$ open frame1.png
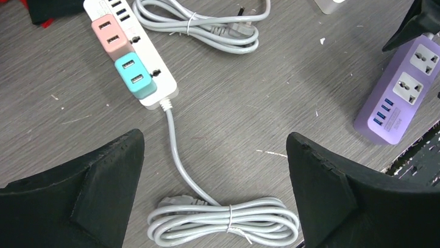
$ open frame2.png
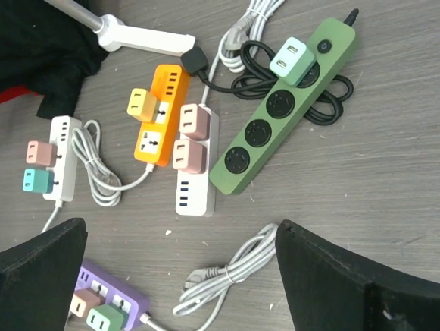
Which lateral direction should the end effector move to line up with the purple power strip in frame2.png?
left
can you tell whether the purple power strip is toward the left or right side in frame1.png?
right
